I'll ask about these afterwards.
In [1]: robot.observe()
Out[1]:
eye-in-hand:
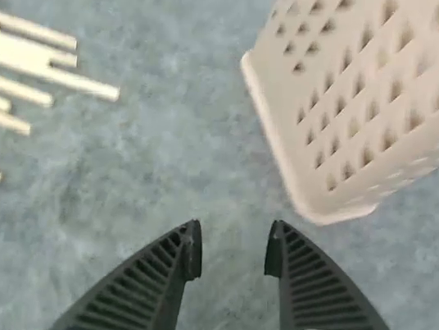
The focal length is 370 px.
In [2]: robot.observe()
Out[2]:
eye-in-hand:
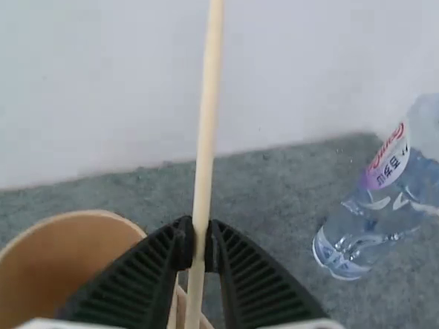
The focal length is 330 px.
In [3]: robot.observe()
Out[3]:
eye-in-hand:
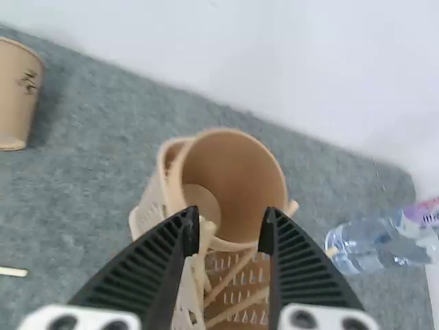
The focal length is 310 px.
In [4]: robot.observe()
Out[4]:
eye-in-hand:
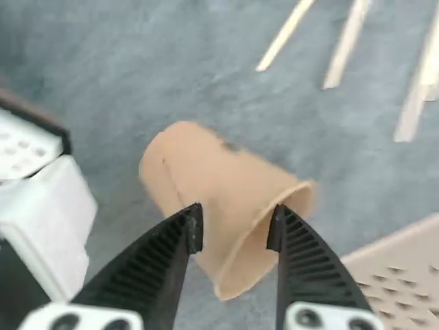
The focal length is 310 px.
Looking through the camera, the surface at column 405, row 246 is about 28 cm away.
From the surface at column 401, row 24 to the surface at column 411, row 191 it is 15 cm.
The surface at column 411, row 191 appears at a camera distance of 28 cm.
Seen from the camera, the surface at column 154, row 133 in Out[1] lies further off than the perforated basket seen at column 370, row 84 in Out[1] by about 5 cm.
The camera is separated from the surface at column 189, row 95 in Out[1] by 25 cm.
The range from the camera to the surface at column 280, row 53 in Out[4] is 20 cm.
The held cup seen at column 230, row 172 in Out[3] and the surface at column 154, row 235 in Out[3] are 14 cm apart.
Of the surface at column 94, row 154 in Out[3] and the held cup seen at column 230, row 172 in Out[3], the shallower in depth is the held cup seen at column 230, row 172 in Out[3].
